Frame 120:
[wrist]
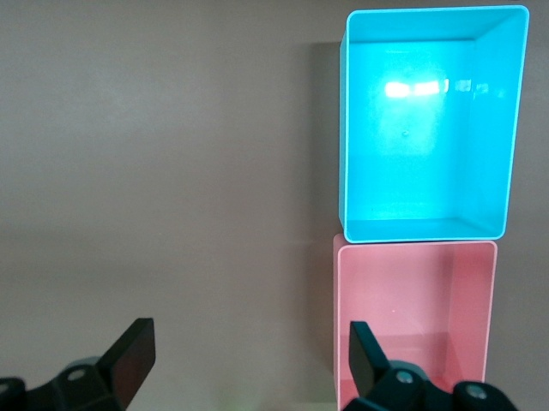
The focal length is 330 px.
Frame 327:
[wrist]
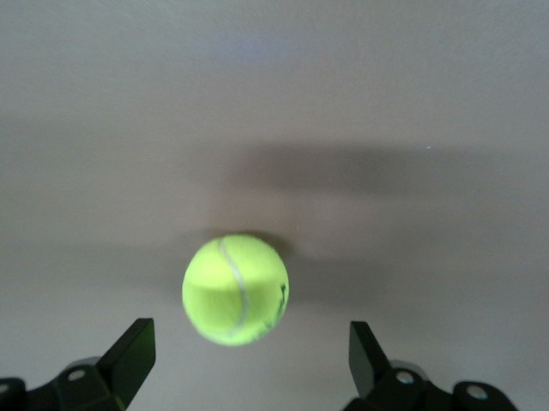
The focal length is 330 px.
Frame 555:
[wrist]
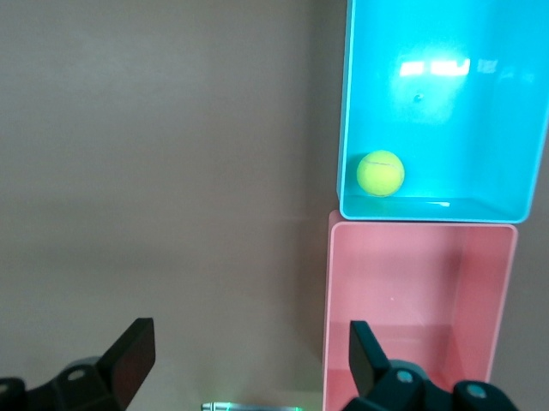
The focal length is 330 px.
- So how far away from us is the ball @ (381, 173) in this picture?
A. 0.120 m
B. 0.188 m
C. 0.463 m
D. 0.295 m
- C. 0.463 m
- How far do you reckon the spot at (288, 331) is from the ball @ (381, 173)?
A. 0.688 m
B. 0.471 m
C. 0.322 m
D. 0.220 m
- C. 0.322 m
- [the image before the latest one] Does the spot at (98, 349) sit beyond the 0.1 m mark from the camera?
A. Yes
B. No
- A. Yes
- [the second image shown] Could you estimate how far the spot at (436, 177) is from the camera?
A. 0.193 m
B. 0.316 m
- A. 0.193 m
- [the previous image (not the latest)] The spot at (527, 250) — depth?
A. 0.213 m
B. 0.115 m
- A. 0.213 m
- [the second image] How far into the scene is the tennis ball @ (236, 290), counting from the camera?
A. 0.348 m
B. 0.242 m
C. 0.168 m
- C. 0.168 m
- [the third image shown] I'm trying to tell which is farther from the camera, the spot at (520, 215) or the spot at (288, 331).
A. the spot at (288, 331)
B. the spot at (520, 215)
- A. the spot at (288, 331)
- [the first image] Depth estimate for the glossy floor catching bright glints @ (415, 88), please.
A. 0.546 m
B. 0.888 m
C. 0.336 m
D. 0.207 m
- A. 0.546 m
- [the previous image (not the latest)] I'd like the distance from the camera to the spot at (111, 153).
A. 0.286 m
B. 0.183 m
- B. 0.183 m
